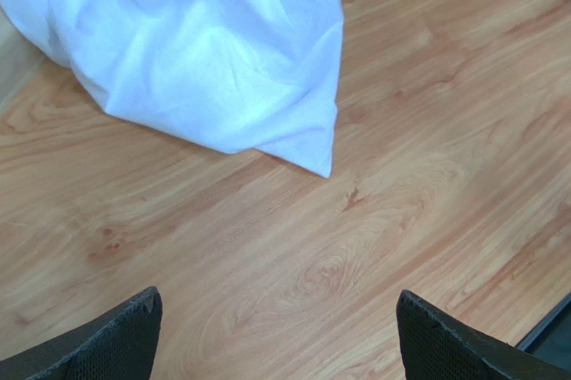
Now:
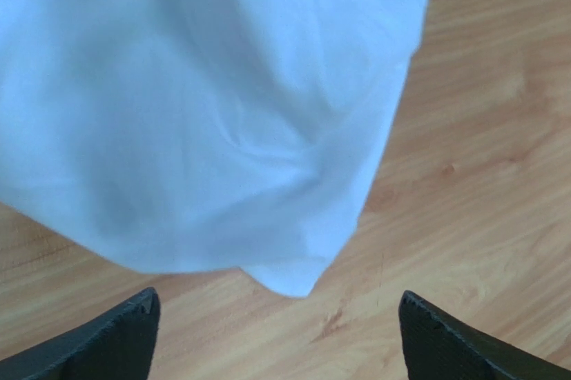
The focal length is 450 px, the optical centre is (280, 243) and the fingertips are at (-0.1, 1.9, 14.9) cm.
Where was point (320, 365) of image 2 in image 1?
[354, 228]
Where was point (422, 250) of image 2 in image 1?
[400, 145]
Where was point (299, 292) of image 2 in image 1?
[321, 169]
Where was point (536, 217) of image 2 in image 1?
[481, 116]
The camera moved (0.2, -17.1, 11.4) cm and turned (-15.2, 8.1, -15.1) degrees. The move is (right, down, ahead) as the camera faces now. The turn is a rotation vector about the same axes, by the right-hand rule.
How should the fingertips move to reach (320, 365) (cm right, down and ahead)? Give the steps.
In image 1: (354, 228)
Lens distortion: small
Without the rotation = (354, 228) rotated by (15.2, -8.1, 15.1) degrees = (309, 119)
Disparity in y = 119 - 365 = -246 px
Pixels from centre = 119 - 243 = -124 px
Depth = (focal length * move down - pixels from centre * move ahead) / disparity = (450 * (-17.1) - (-124) * 11.4) / (-246) = (-7695 - (-1413.6)) / (-246) = -6281.4 / (-246) = 25.5 cm
Right of the camera = (x - centre x) * depth / focal length = (320 - 280) * 25.5 / 450 = 2.3 cm
Down from the camera = (y - centre y) * depth / focal length = (365 - 243) * 25.5 / 450 = 6.9 cm
Offset = (right, down, depth) - fingertips = (2.3, 6.9, 25.5) - (-0.1, 1.9, 14.9) = (2.4, 5.0, 10.6) cm
Would closing now pinch that exact spot? no
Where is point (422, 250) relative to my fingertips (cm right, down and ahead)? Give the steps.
In image 1: (400, 145)
Lens distortion: small
Without the rotation = (400, 145) rotated by (15.2, -8.1, 15.1) degrees = (380, 46)
Disparity in y = 46 - 250 = -204 px
Pixels from centre = 46 - 243 = -197 px
Depth = (focal length * move down - pixels from centre * move ahead) / disparity = (450 * (-17.1) - (-197) * 11.4) / (-204) = (-7695 - (-2245.8)) / (-204) = -5449.2 / (-204) = 26.7 cm
Right of the camera = (x - centre x) * depth / focal length = (422 - 280) * 26.7 / 450 = 8.4 cm
Down from the camera = (y - centre y) * depth / focal length = (250 - 243) * 26.7 / 450 = 0.4 cm
Offset = (right, down, depth) - fingertips = (8.4, 0.4, 26.7) - (-0.1, 1.9, 14.9) = (8.5, -1.5, 11.8) cm
Would closing now pinch that exact spot? no
